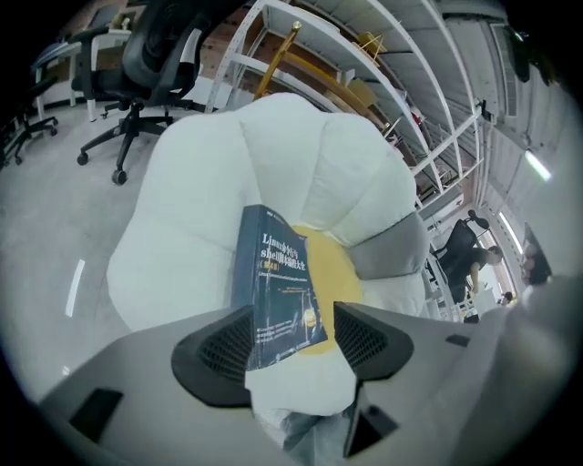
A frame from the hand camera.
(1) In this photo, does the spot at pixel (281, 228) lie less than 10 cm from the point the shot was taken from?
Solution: No
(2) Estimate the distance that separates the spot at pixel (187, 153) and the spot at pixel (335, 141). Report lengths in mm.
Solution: Roughly 335 mm
